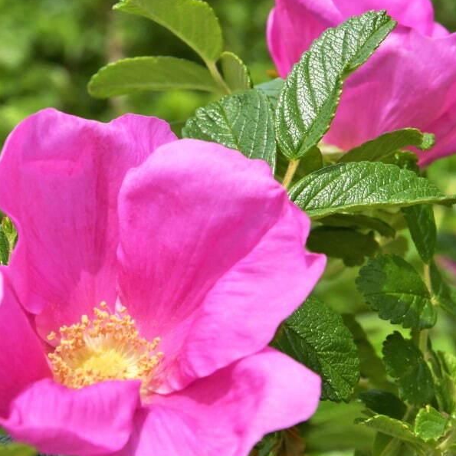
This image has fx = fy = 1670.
Looking at this photo, what's the depth of the pink petal with ruffled edge at (209, 257)? Answer in a sentence.
From the viewpoint of this photo, the pink petal with ruffled edge at (209, 257) is 31.4 cm away.
Give me the depth of the rose flower center at (102, 350). Answer in a sentence.
The range from the camera to the rose flower center at (102, 350) is 32.9 cm.
Judging by the image, how wide do you think the pink petal with ruffled edge at (209, 257) is? Answer in a sentence.
The estimated width of the pink petal with ruffled edge at (209, 257) is 3.8 cm.
How long is the rose flower center at (102, 350) please? Answer in a sentence.
The actual length of the rose flower center at (102, 350) is close to 2.2 cm.
Length of the small green leaflet at (363, 189) (longest side)? Answer in a sentence.
Judging from the image, the small green leaflet at (363, 189) is about 3.2 cm long.
